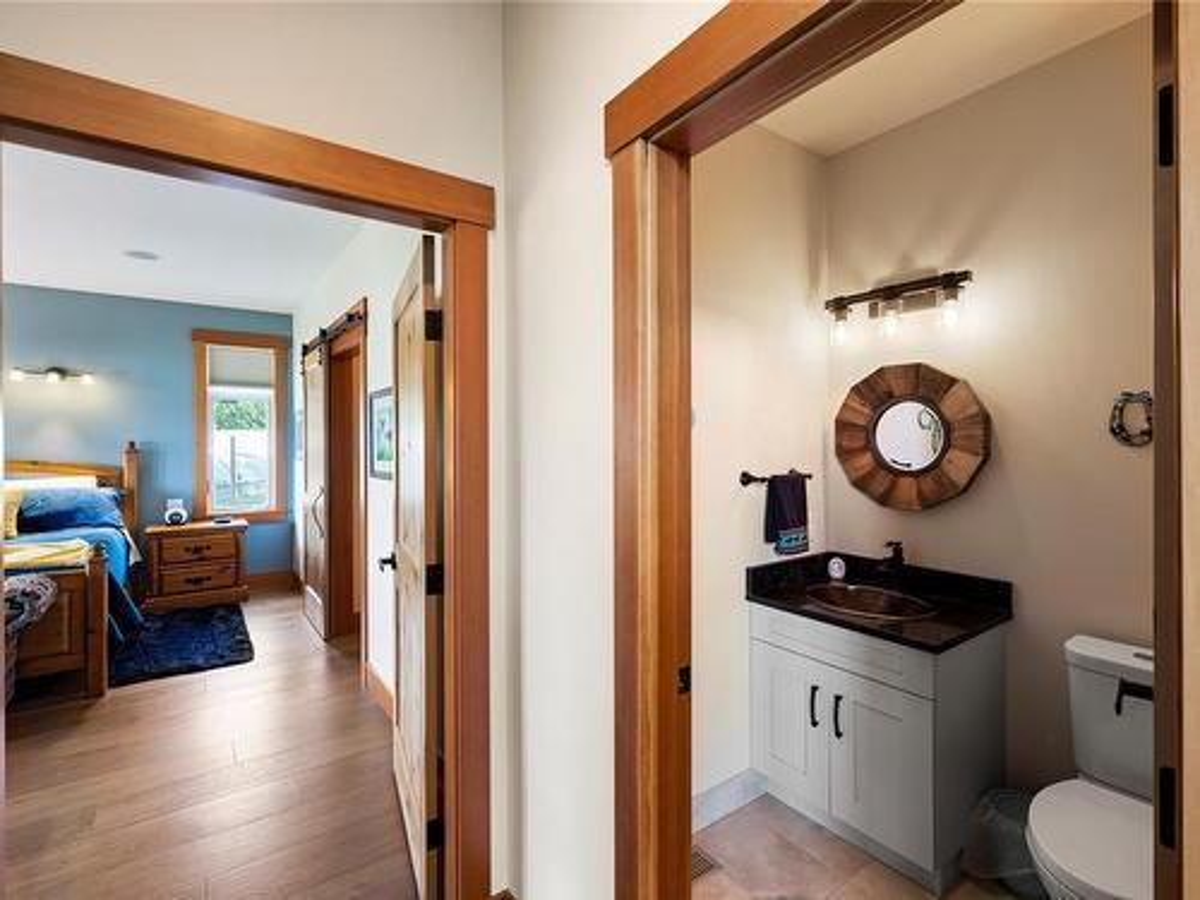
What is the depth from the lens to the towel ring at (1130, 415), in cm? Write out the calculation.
Edges: (1130, 390), (1130, 448)
Physical size across the view ≈ 18.1 cm
Size in the image = 448 - 390 = 58 px
Focal length ≈ 590 px
Distance = focal length · physical size / size in the image = 590 · 18.1 / 58 = 184.1 cm
